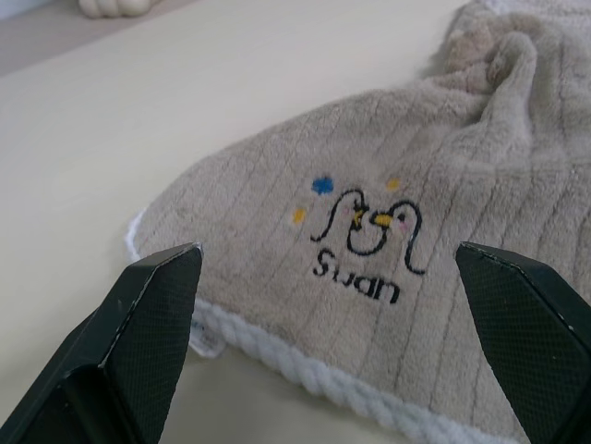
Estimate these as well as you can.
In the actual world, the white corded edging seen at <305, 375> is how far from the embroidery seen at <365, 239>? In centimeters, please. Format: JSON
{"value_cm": 5.5}
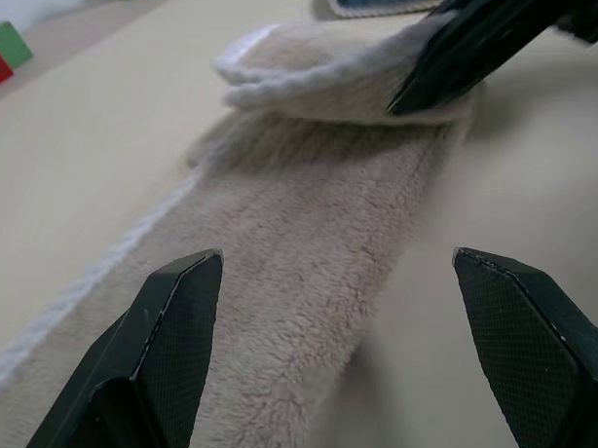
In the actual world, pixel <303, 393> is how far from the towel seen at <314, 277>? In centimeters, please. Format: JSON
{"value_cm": 3.9}
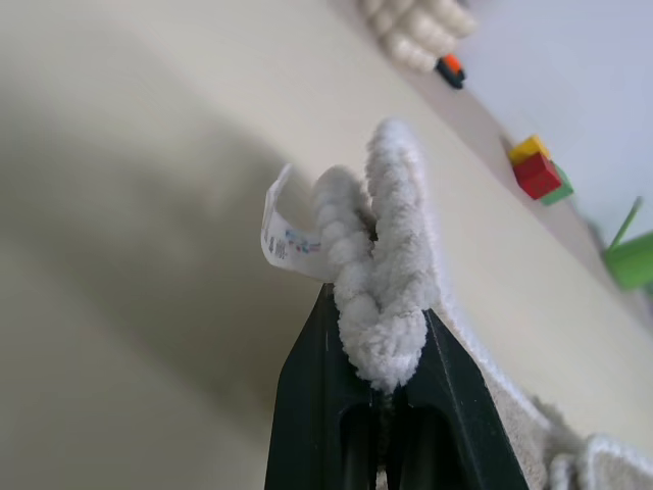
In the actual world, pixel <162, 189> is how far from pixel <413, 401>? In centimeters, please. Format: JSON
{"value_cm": 11.0}
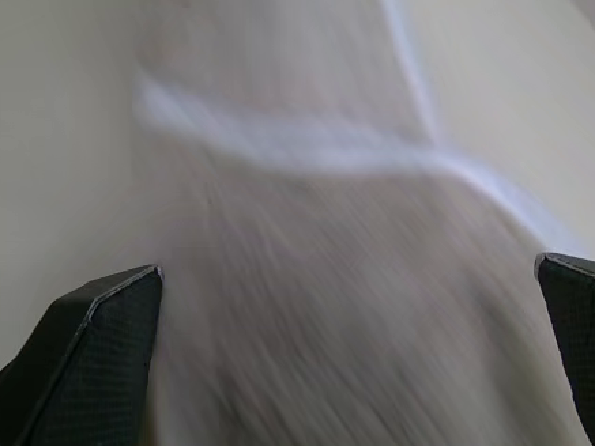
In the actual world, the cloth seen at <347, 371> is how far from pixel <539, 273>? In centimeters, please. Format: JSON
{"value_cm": 4.1}
